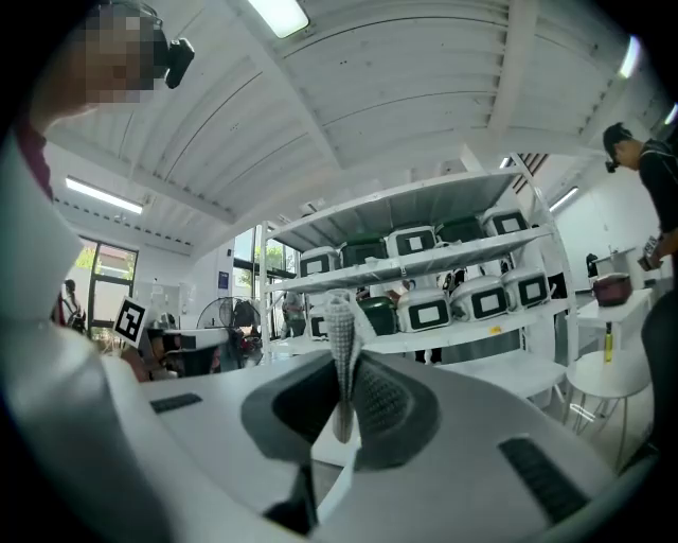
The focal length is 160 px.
Q1. please estimate depth for the grey waffle-weave cloth at (340, 325)
A. 0.06 meters
B. 0.09 meters
A1. B. 0.09 meters

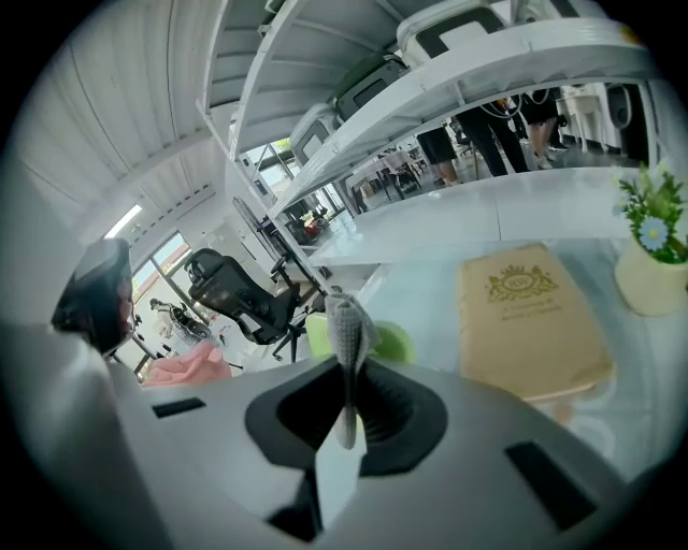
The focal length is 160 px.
Q2. please estimate depth for pixel (386, 241)
A. 0.92 meters
B. 0.62 meters
A2. B. 0.62 meters

